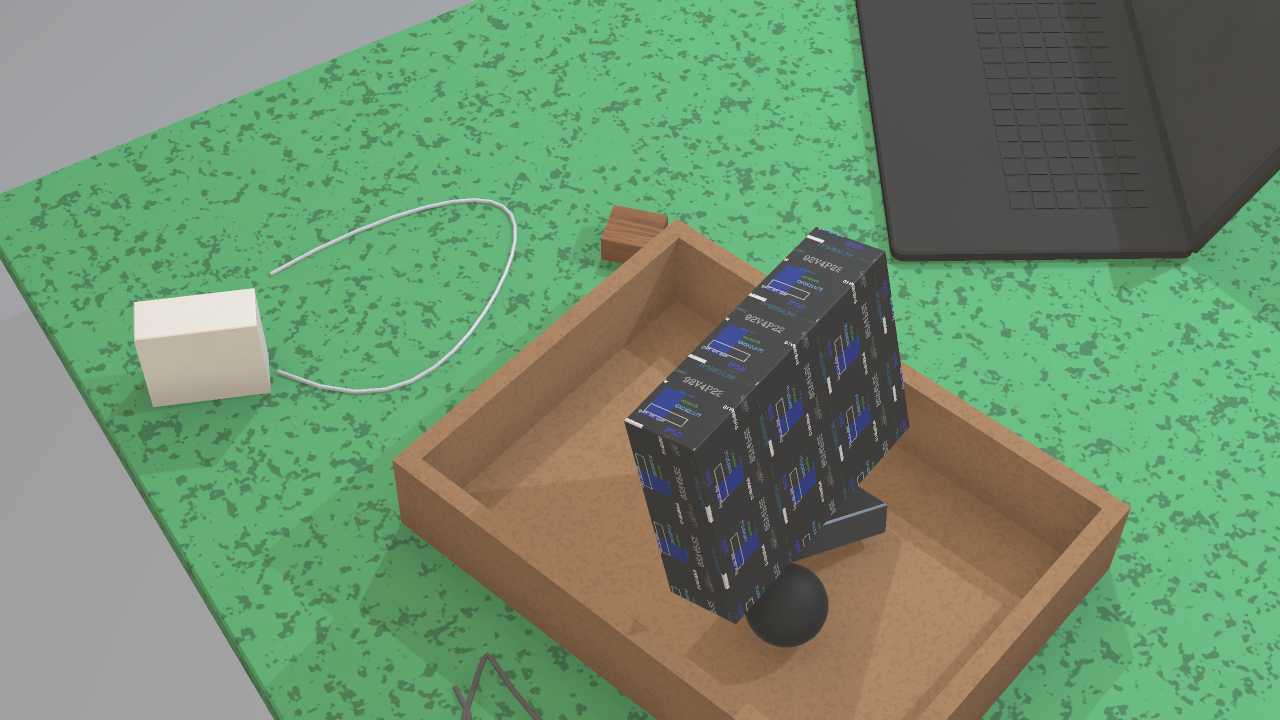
**Does the box near 771,422 or the point at 1252,105 sit farther from the camera?
a. the box near 771,422
b. the point at 1252,105**
b

**Quick one: depth of the ball near 790,608?
a. 1.9 metres
b. 1.3 metres
c. 0.9 metres
d. 0.6 metres**
b

**I'm checking: the point at 796,691 further than 0.7 metres from the camera?
a. Yes
b. No**
a

